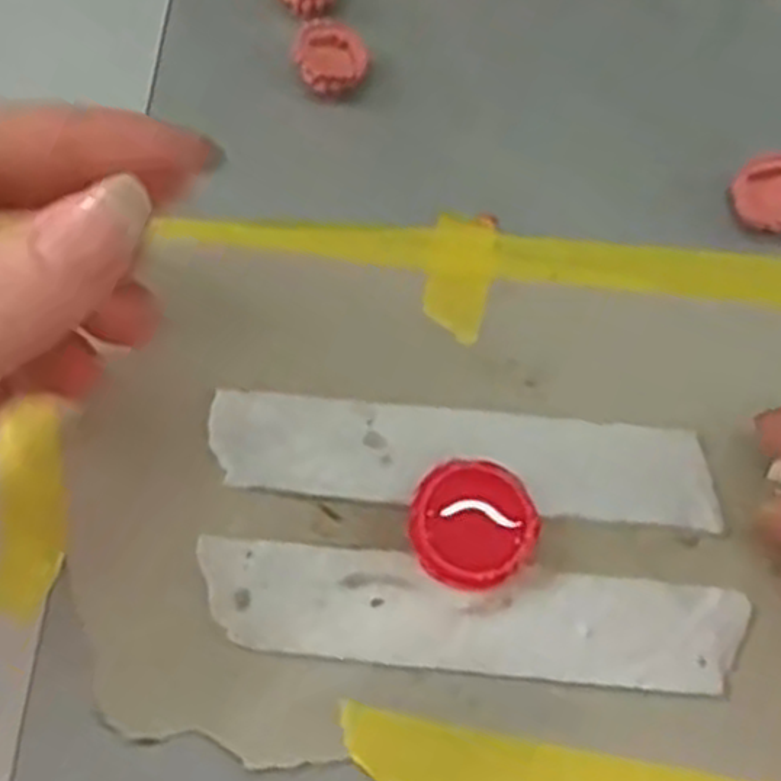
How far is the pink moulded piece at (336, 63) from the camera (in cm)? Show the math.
Edge pixels: (331, 18), (331, 98)
Real size ≈ 2.1 cm
Size in pixels = 98 - 18 = 80 px
Focal length ≈ 1070 px
Distance from the camera = focal length * real size / size in pixels = 1070 * 2.1 / 80 = 28.1 cm
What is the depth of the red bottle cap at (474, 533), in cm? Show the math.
Edge pixels: (407, 525), (541, 525)
Real size ≈ 3.0 cm
Size in pixels = 541 - 407 = 134 px
Distance from the camera = focal length * real size / size in pixels = 1070 * 3.0 / 134 = 24.0 cm
